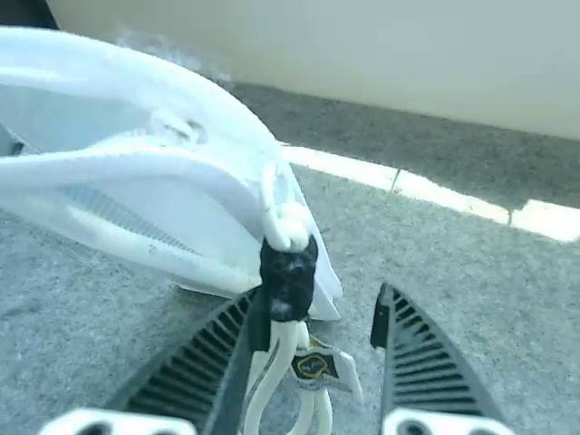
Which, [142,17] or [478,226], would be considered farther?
[142,17]

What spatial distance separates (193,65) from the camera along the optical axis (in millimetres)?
579

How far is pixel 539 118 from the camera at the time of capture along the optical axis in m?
0.388

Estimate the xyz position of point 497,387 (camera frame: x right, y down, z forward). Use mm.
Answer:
(113, 97, 233)

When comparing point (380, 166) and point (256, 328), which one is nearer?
point (256, 328)

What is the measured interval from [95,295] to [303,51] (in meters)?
0.340

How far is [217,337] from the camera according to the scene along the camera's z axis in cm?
10.3

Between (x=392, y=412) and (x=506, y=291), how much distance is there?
0.773 ft

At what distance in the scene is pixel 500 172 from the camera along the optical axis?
363 millimetres

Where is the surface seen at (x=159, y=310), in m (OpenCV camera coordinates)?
(-0.100, 0.066, 0.291)

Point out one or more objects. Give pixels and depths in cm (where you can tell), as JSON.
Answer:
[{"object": "pouch", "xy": [136, 172]}, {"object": "pale wall", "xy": [381, 54], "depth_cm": 42.8}]

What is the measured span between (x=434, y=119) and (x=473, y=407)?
1.297ft

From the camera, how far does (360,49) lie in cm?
43.7

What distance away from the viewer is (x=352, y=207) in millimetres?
349

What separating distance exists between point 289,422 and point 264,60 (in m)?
0.422

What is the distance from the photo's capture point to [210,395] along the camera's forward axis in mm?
86

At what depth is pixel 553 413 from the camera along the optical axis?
0.725ft

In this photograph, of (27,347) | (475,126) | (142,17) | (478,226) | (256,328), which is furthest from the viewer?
(142,17)
